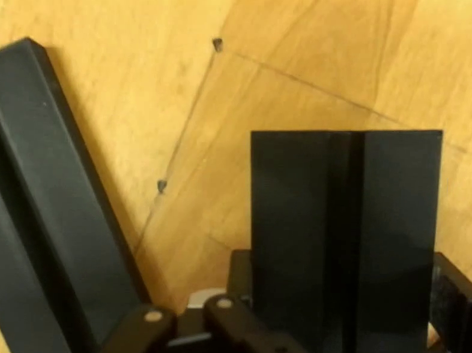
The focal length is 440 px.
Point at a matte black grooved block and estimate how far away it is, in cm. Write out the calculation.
Pixel: (23, 92)
Edge pixels: (31, 204), (97, 176)
Size in the image = √((97 - 31)² + (204 - 176)²) = 72 px
Real size ≈ 3.0 cm
Depth = focal length · real size / size in the image = 440 · 3.0 / 72 = 18.3 cm
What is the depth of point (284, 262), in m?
0.153
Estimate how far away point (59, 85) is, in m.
0.196
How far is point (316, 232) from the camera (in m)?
0.150
